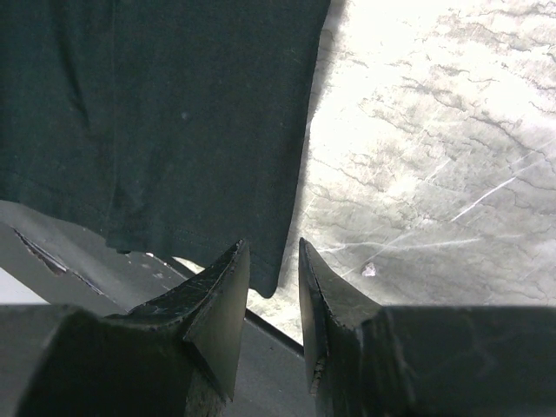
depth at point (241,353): 237mm.
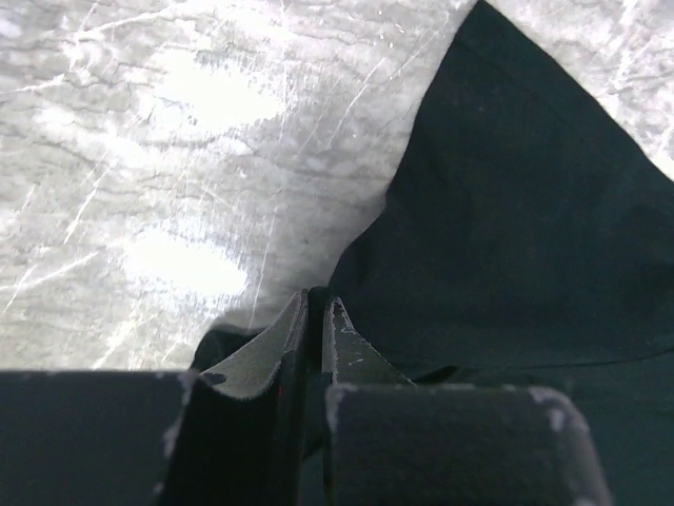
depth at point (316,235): 214mm.
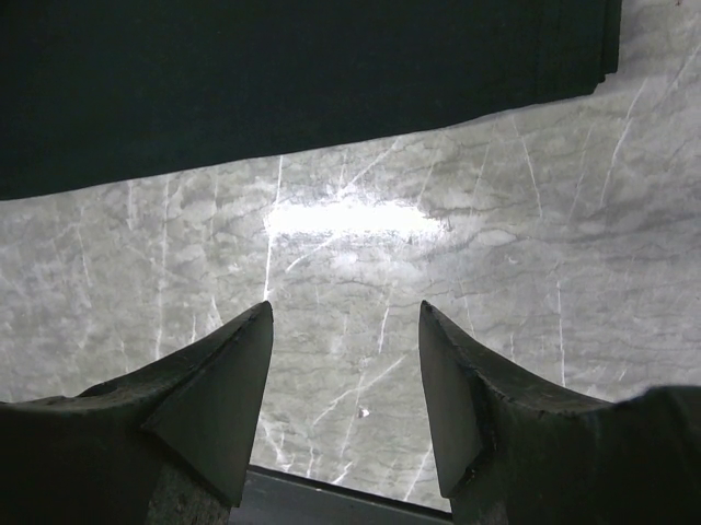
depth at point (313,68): 199mm.
